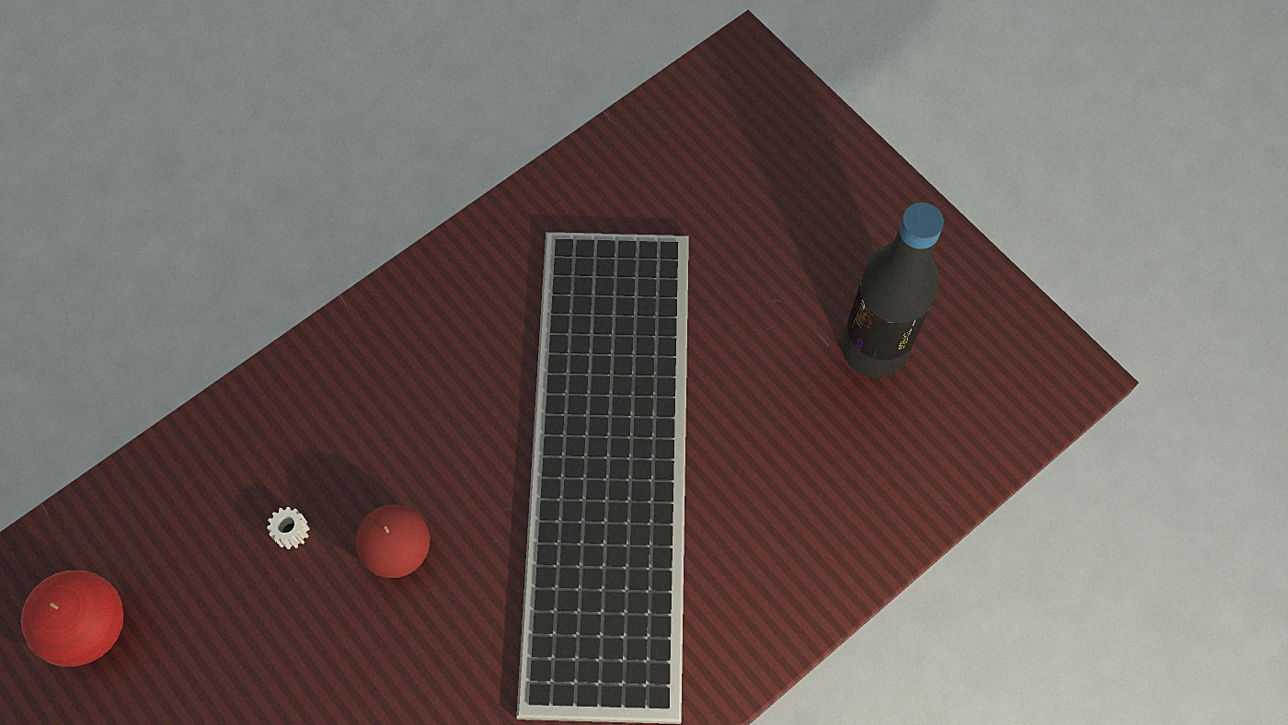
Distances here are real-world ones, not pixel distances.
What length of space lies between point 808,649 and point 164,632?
525mm

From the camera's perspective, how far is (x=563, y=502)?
1.189 m

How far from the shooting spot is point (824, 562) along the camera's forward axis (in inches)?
46.76

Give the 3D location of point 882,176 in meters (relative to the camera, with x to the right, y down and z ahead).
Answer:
(0.224, -0.174, 1.335)

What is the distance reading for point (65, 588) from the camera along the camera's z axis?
3.633 feet

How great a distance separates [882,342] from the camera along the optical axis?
1.186m

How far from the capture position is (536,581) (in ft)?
3.814

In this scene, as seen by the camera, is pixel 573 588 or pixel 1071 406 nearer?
pixel 573 588

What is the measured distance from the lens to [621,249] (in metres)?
1.284

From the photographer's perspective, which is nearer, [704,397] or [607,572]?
[607,572]

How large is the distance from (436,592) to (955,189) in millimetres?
1132

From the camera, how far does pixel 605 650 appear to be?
1141 millimetres

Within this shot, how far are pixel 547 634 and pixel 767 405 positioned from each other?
276mm

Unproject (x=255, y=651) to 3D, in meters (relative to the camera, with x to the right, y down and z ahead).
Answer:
(-0.315, 0.235, 1.156)

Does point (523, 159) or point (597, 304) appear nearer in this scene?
point (597, 304)

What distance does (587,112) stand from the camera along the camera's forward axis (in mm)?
2069

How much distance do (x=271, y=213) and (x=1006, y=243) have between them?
3.373 feet
